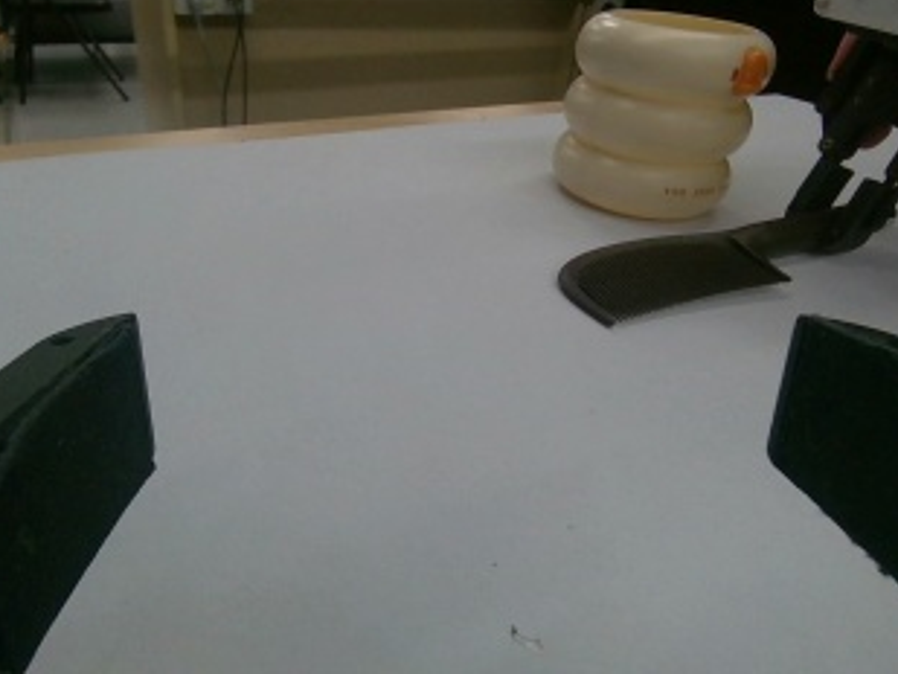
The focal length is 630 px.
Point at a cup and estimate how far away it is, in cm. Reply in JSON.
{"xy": [675, 68], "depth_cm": 31.0}
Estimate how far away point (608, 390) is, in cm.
22.5
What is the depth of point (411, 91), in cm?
173.6
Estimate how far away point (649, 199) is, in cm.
34.5
